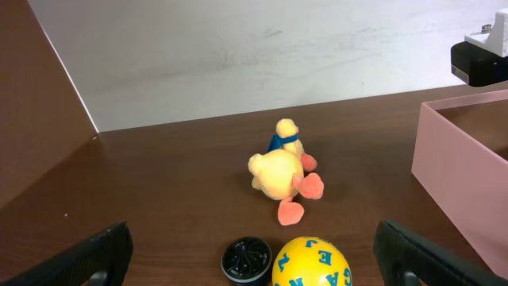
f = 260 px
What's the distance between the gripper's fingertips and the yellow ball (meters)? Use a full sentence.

The straight-line distance between the gripper tips and the yellow ball is 0.138m.

